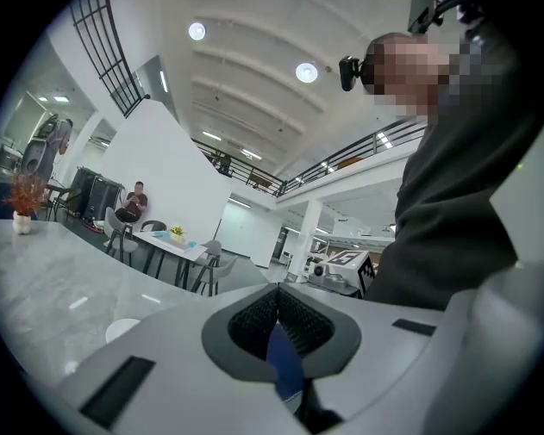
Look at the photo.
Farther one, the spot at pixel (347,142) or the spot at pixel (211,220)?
the spot at pixel (347,142)

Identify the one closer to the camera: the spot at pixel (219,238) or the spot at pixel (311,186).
the spot at pixel (311,186)

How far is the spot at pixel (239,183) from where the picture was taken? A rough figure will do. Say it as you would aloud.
four hundred forty-eight centimetres

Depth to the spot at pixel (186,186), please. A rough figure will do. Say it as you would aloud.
two hundred seventy-three centimetres

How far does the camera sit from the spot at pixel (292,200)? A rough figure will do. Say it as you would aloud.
three hundred eighty-one centimetres

